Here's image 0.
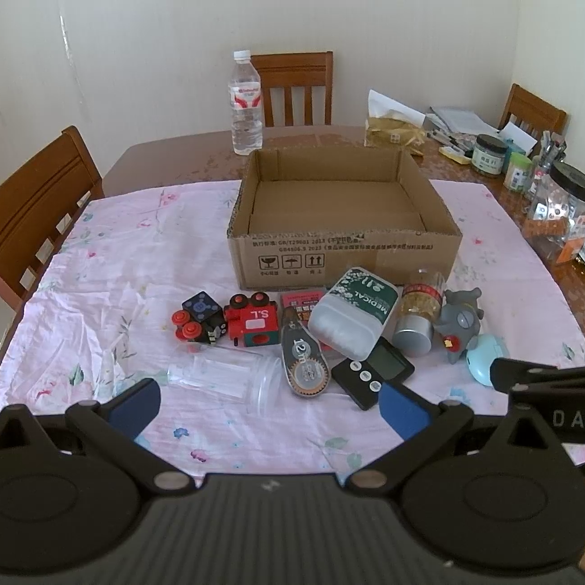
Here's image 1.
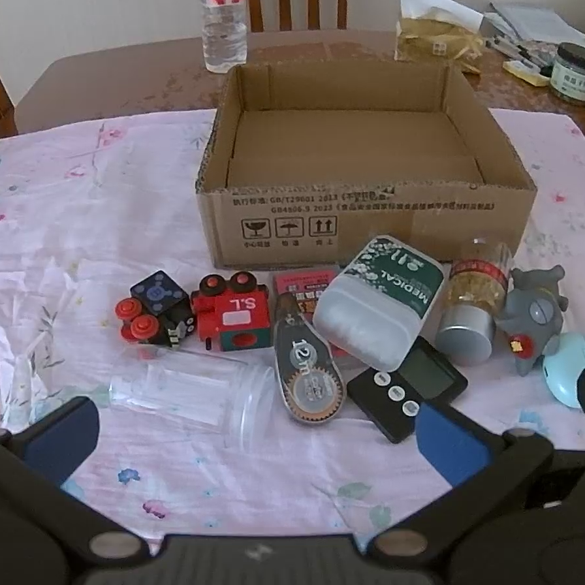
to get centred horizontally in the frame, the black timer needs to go left.
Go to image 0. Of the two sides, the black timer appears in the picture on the right.
